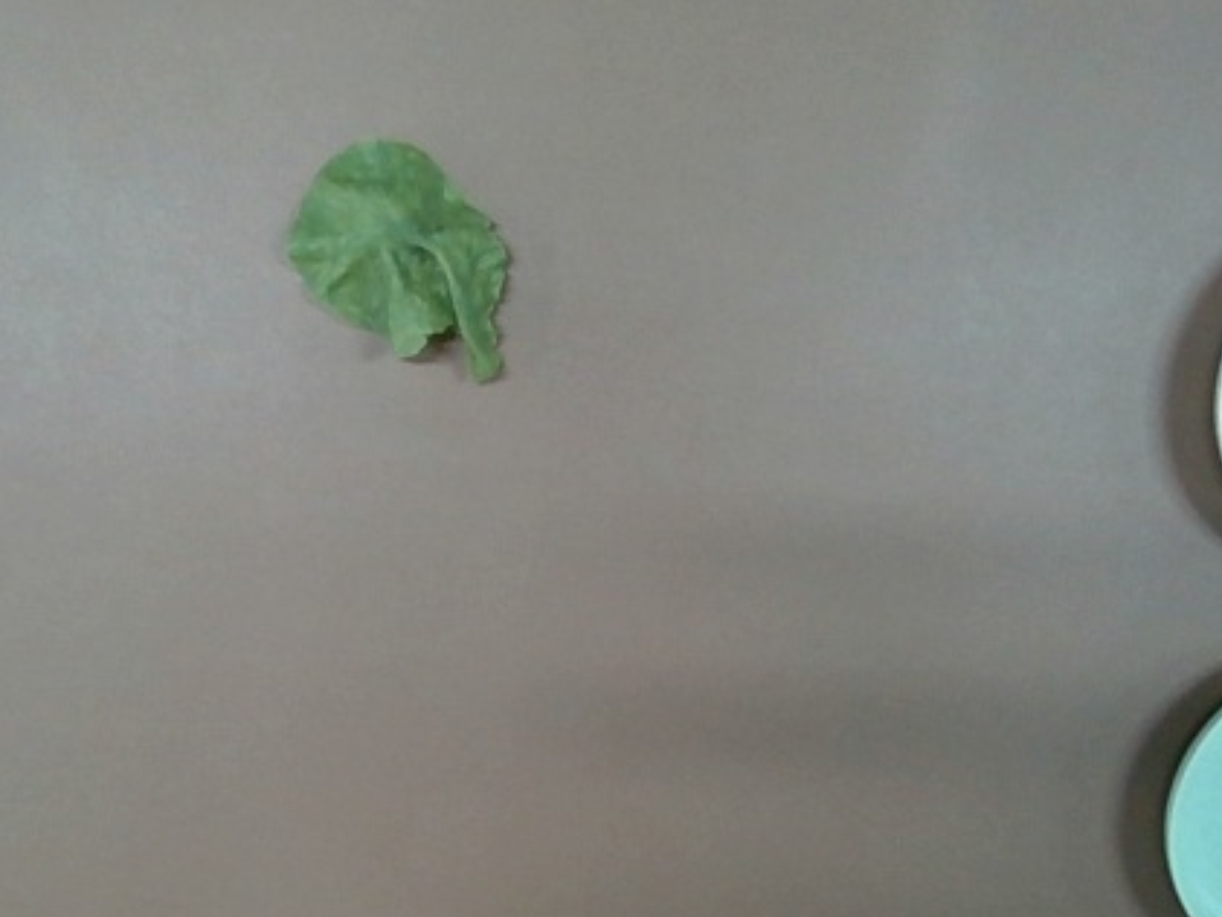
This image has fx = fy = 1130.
Exceeds 17 centimetres in width: the leaf? True or false?
Answer: False.
length the leaf please
Answer: Roughly 13.3 centimetres.
Say the depth of the leaf.
Answer: Roughly 57.4 centimetres.
